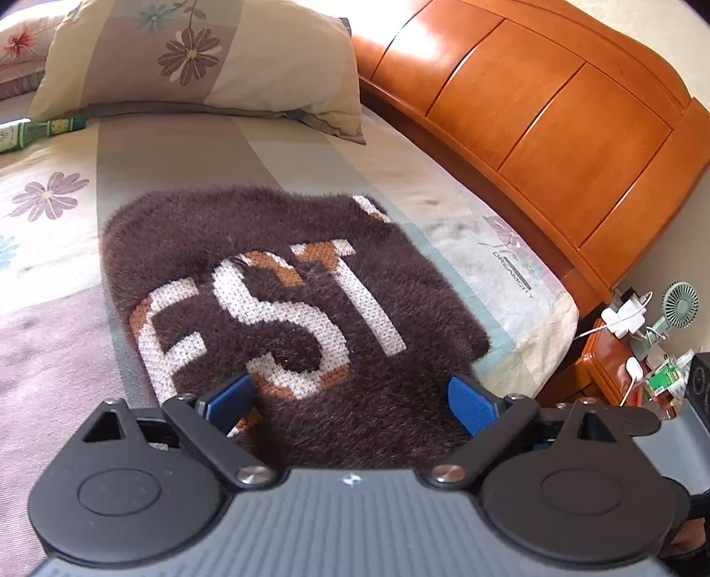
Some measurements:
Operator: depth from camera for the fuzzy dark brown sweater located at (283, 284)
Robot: It's about 20 cm away.
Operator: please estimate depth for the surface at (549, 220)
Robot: The depth is 59 cm.
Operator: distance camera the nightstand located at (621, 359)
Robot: The depth is 47 cm.
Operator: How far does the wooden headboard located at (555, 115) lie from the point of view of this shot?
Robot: 53 cm, roughly.
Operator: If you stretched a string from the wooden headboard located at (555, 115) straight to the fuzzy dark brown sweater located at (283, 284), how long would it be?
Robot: Just about 68 cm.
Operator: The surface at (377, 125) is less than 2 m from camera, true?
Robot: Yes.
